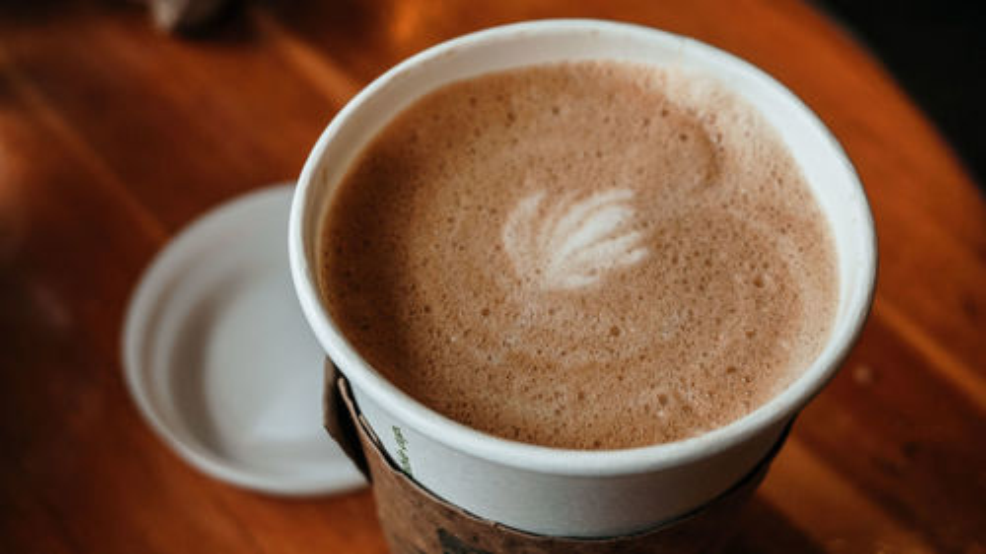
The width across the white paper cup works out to 0.093 m.
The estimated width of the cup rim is 0.088 m.
